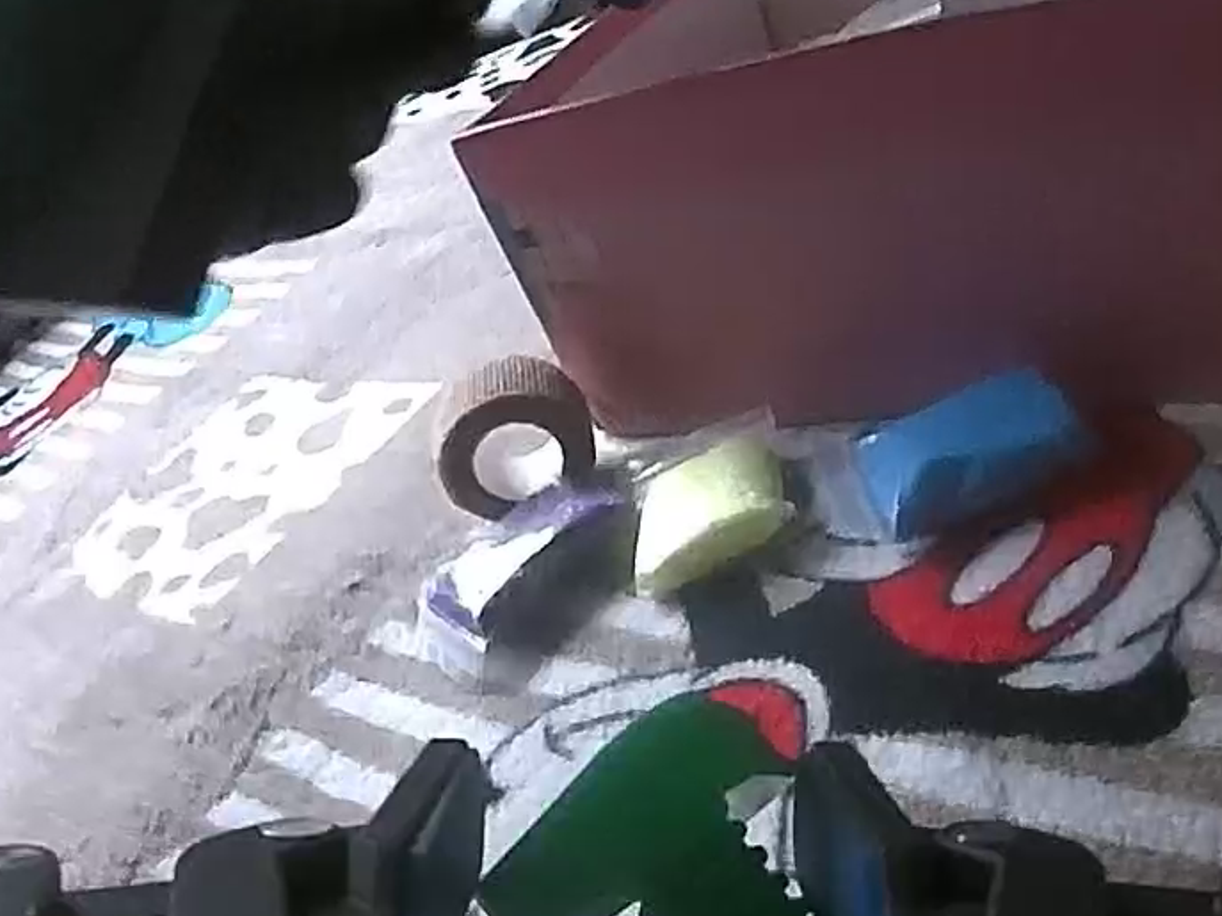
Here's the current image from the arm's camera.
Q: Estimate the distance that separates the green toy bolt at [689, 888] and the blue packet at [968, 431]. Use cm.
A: 20.2 centimetres
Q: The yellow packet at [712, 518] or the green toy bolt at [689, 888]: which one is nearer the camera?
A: the green toy bolt
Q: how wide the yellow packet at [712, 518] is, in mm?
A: 42 millimetres
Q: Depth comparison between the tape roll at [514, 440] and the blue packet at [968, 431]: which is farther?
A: the tape roll
